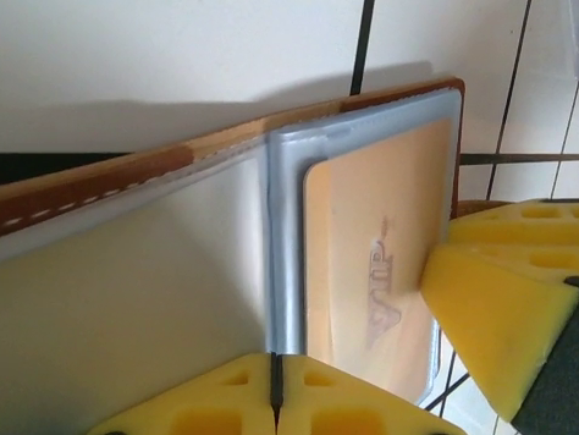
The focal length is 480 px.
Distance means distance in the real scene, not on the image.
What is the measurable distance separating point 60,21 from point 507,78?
15.9 centimetres

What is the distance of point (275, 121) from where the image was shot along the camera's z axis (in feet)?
0.29

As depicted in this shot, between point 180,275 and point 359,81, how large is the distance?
2.29 inches

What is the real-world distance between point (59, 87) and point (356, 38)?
0.06m

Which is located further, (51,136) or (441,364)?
(441,364)

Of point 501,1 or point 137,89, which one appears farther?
point 501,1

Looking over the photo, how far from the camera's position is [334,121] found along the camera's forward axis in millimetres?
96

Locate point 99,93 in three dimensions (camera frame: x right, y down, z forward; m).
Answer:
(-0.026, -0.017, 0.063)

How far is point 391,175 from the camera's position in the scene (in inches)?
4.47

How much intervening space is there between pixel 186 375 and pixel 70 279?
32 mm

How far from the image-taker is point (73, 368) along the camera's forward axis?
2.80 inches

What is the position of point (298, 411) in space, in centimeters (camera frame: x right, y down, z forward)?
(0.1, 2.8, 7.0)

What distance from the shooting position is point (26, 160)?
5.8 cm

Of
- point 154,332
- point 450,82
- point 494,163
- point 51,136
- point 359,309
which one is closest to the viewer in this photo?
point 51,136

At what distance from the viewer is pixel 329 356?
110mm

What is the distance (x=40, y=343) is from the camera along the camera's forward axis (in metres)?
0.07

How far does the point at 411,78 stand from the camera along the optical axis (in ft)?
0.40

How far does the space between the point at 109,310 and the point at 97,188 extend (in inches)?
0.78

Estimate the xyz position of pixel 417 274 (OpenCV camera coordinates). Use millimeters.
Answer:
(35, 15, 134)

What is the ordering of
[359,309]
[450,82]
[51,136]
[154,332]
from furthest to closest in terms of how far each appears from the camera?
[450,82] > [359,309] > [154,332] > [51,136]

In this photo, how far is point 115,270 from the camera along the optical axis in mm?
72

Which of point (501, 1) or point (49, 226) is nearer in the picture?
point (49, 226)

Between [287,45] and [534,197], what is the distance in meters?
0.19
